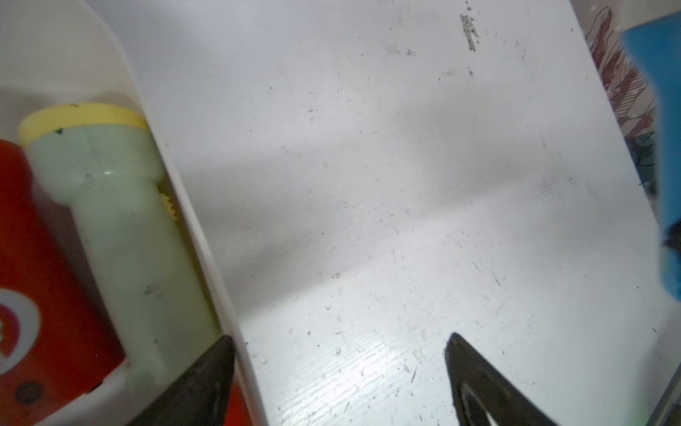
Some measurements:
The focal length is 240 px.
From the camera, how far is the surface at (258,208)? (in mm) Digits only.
164
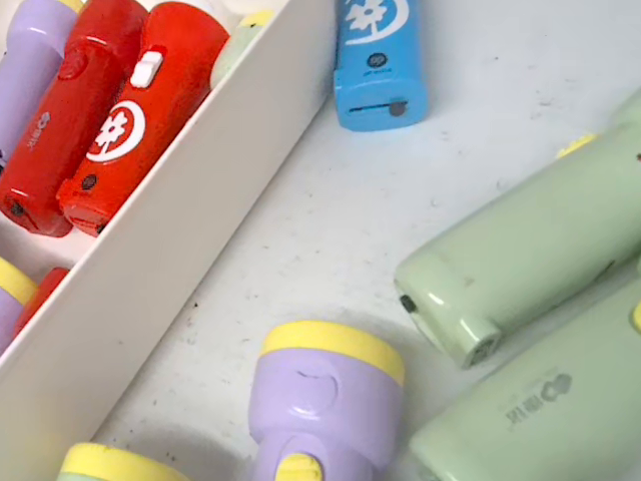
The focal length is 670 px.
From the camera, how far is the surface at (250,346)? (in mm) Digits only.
265
